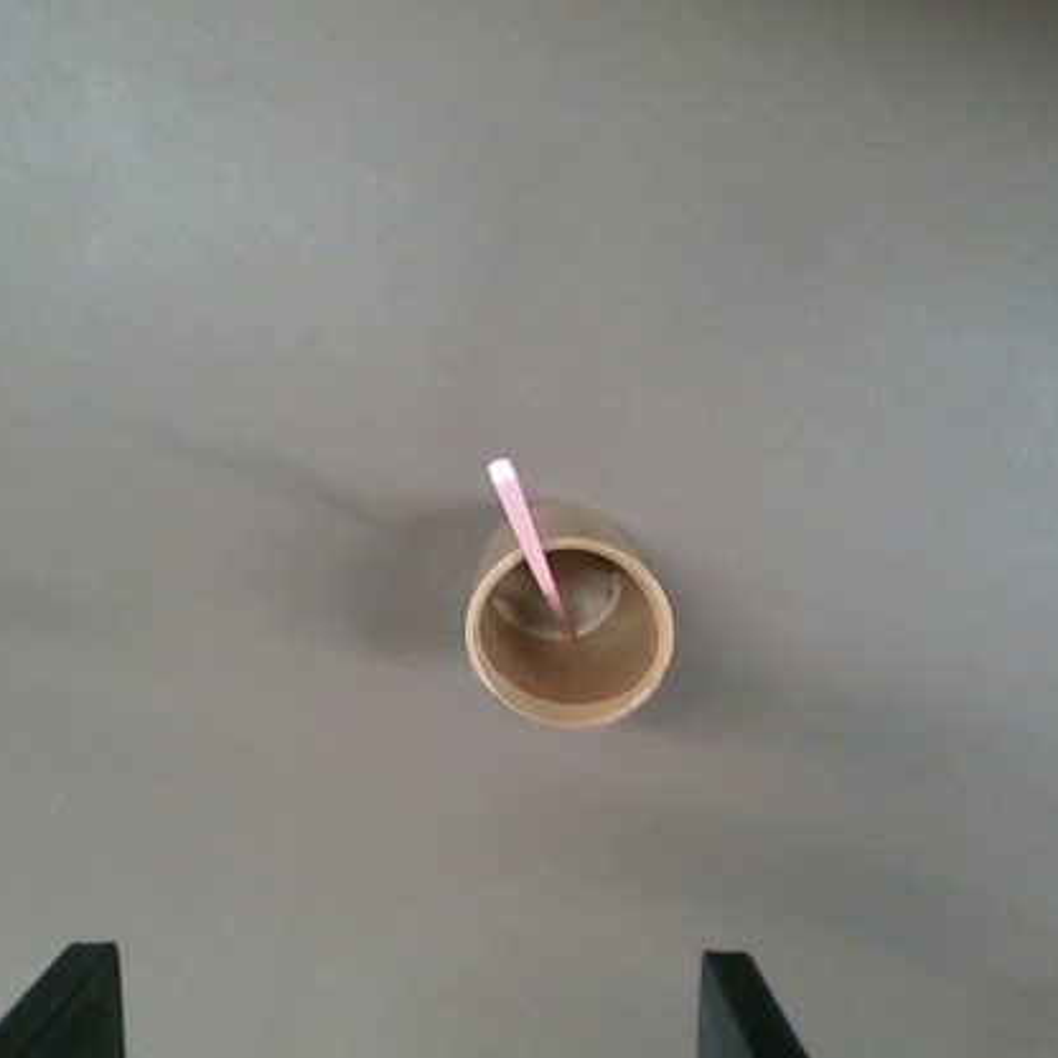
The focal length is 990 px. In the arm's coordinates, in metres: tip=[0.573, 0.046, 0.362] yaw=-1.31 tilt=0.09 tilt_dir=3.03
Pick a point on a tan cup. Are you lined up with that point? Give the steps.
Tan cup: pixel (588, 680)
Going straight down, the gripper lands at: (470, 644)
Error right in the image ≈ 0.052 m
Error up in the image ≈ -0.027 m
Image right, in the arm's axes = (cos(yaw), sin(yaw)) = (cos(-1.31), sin(-1.31)) = (0.258, -0.966)
Image up, in the arm's axes = (-sin(yaw), cos(yaw)) = (0.966, 0.258)
Move = error right * image right + error up * image up = 0.052 * (0.258, -0.966) + (-0.027) * (0.966, 0.258) = (-0.013, -0.057) m
Target = tip + move = (0.573, 0.046) + (-0.013, -0.057) = (0.560, -0.011) m
Distance to move = sqrt((-0.013)^2 + (-0.057)^2) = 0.058 m
Lined up (within 0.02 m)? 0.058 >= 0.02, so no
